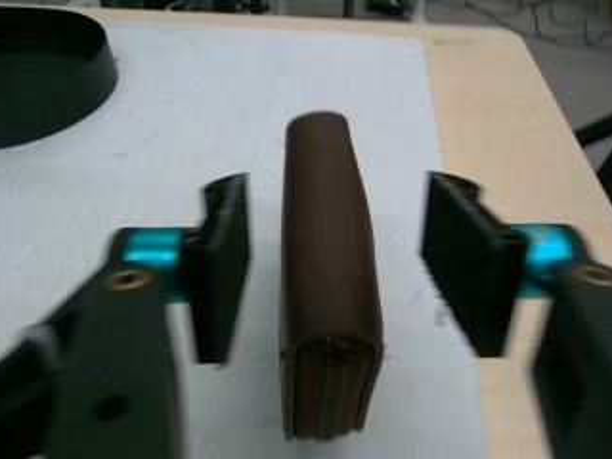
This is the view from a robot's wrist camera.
Comparing the brown wallet at x=327, y=278 with the spot at pixel x=31, y=176, the object at greater depth is the spot at pixel x=31, y=176.
Comparing the spot at pixel x=538, y=437 with the spot at pixel x=232, y=161, the nearer to the camera is the spot at pixel x=538, y=437.
In this image, the depth of the spot at pixel x=393, y=31 is roughly 39.1 centimetres.
When the spot at pixel x=199, y=144 and the spot at pixel x=584, y=375 are compared by distance to the camera, the closer is the spot at pixel x=584, y=375.
